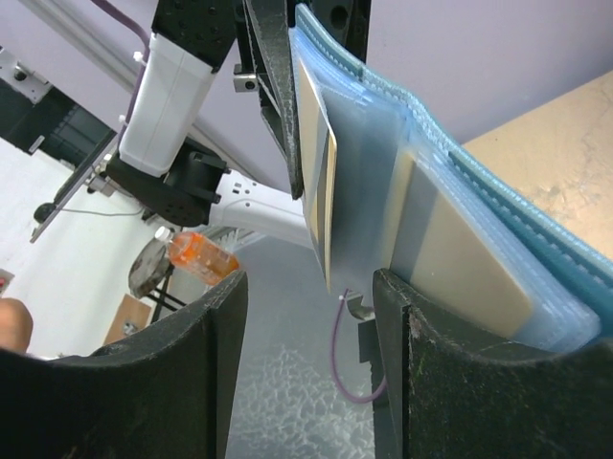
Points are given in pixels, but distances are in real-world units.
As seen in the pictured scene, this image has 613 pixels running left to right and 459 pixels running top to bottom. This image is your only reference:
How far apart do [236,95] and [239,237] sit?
1.438 feet

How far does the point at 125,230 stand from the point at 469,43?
2.81m

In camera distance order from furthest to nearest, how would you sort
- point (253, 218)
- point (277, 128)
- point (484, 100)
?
point (484, 100) → point (253, 218) → point (277, 128)

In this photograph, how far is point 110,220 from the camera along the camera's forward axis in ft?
9.12

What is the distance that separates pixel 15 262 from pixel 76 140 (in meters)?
1.09

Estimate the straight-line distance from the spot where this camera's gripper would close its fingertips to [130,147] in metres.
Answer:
0.33

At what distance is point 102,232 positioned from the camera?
2.71m

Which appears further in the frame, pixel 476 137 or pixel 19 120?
pixel 19 120

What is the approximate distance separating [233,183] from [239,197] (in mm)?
22

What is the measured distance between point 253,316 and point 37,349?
6.901ft

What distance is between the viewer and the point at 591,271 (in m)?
0.07

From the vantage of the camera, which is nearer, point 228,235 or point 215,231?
point 228,235

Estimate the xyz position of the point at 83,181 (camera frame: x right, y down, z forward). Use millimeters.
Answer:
(-664, -155, 1080)

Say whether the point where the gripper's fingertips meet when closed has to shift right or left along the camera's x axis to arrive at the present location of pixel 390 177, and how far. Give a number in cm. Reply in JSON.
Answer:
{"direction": "right", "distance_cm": 2.4}

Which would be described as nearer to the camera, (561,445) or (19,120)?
(561,445)

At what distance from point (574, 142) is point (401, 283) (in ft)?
1.91

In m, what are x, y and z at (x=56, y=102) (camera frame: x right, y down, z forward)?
(-0.700, -0.360, 1.011)

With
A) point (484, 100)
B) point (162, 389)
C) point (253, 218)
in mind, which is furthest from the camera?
point (484, 100)

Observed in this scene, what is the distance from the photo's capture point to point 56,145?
2788 millimetres

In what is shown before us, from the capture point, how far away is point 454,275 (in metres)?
0.10

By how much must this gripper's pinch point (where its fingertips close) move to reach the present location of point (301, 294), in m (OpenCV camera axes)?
(-0.022, 0.102, 0.597)

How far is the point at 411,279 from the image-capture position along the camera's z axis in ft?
0.40

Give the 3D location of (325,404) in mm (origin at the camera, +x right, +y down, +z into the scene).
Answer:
(19, 261, 576)

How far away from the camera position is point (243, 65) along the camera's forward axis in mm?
220

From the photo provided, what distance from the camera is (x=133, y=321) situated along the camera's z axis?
2663mm

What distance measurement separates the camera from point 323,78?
4.75 inches

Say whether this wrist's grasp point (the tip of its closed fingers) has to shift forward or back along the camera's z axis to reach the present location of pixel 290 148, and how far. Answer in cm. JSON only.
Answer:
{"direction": "forward", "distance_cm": 2.4}
